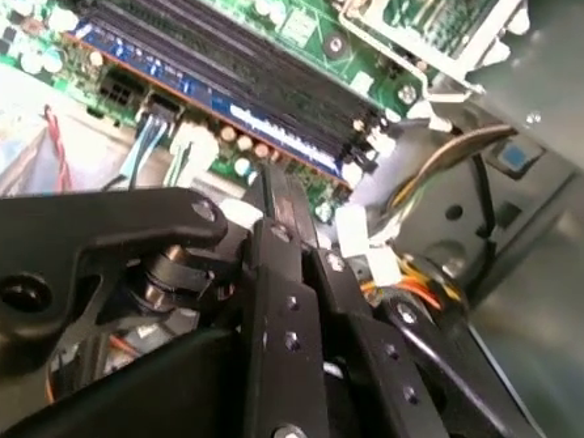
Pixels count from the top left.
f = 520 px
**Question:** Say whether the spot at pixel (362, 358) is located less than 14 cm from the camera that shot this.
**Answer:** Yes

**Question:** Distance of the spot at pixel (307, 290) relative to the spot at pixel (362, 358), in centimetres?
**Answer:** Roughly 1.7 cm.

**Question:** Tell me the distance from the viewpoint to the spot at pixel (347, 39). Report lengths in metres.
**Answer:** 0.236 m or so.

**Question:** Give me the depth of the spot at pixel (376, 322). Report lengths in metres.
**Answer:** It's roughly 0.103 m from the lens.

